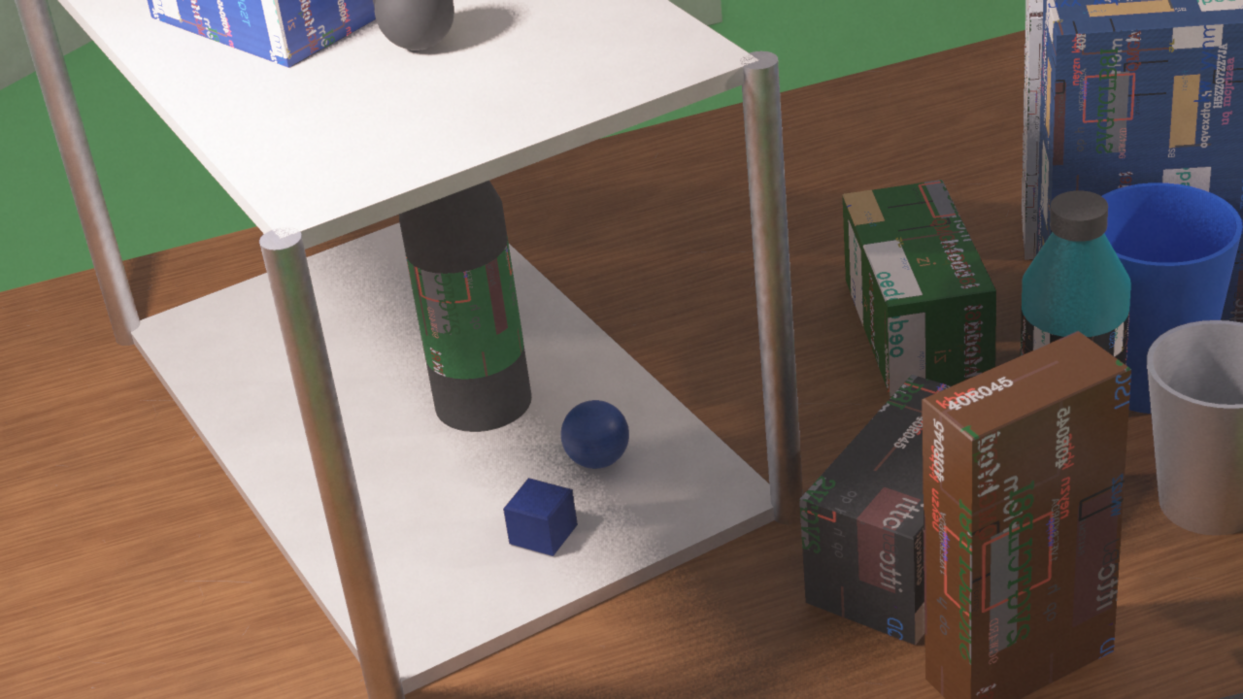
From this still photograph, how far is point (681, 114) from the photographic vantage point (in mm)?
2981

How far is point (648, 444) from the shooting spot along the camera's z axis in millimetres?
1195

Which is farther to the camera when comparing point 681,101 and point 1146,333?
point 1146,333

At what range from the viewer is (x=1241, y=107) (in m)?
1.155

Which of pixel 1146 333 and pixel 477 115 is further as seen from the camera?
pixel 1146 333

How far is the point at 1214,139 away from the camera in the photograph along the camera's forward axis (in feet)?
3.831

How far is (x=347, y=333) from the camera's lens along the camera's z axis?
4.328 feet

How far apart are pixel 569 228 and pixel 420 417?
0.234 m

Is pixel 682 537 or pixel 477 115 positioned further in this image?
pixel 682 537

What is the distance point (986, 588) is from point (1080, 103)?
335mm

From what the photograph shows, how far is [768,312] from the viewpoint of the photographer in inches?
41.57

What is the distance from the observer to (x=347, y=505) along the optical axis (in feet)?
3.175

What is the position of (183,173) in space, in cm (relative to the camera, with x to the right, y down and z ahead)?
(-64.5, -25.9, 298.1)

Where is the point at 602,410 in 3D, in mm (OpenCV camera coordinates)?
(-11, 35, 1162)

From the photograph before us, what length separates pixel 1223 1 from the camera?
114.5 cm

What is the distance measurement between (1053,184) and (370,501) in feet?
1.443

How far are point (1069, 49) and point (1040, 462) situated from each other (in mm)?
308
